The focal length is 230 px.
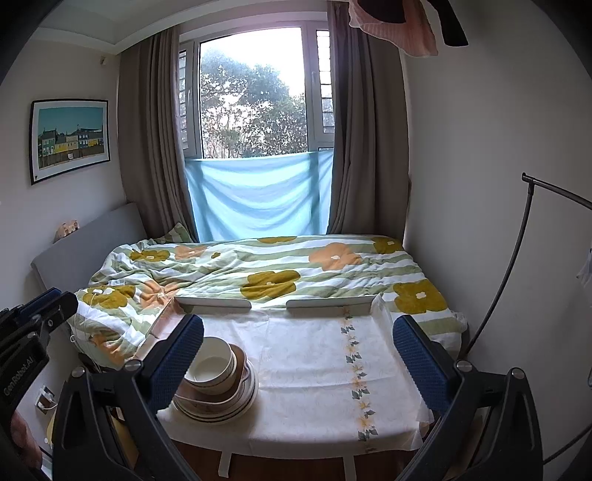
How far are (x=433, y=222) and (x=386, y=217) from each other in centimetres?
46.2

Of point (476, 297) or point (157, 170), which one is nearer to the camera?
point (476, 297)

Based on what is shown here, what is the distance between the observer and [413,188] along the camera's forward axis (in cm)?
136.2

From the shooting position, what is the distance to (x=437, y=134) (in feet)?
3.06

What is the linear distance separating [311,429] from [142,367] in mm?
377

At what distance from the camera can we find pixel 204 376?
37.4 cm

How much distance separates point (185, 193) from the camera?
1.62 m

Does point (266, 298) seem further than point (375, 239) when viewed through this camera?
No

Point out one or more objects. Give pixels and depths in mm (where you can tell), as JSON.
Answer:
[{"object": "cream bowl", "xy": [213, 365], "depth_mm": 399}, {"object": "flowered quilt", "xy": [259, 266], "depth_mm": 1257}, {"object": "black curved rack pole", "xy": [514, 259]}, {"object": "cloth-covered table", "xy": [315, 377], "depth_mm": 430}, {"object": "brown bowl", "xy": [239, 361], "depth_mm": 392}]

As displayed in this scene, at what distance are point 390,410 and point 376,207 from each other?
57.90 inches

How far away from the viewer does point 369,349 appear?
48.5 cm

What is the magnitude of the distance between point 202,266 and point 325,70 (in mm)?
1673

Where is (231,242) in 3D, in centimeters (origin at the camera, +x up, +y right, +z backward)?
(7.2, -44.3, -151.2)

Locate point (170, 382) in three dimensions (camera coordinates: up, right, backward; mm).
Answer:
(-57, -56, -77)

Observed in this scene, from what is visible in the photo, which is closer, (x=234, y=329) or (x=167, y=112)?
(x=234, y=329)

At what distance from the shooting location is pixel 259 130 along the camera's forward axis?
154.5 centimetres

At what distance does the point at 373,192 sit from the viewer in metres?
1.52

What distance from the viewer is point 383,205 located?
60.56 inches
